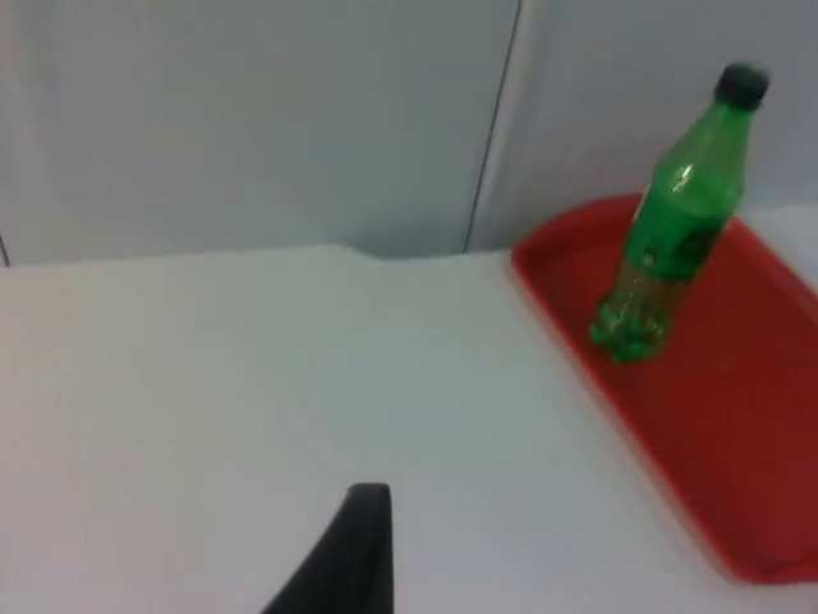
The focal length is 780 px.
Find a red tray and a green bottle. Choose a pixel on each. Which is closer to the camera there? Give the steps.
Red tray: at (729, 424), depth ≈ 63.2 cm
Green bottle: at (665, 230), depth ≈ 56.3 cm
Compare the depths: 56.3 < 63.2
Closer: green bottle
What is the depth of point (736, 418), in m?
0.637
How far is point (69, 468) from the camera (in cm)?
53.1
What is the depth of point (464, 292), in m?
0.709
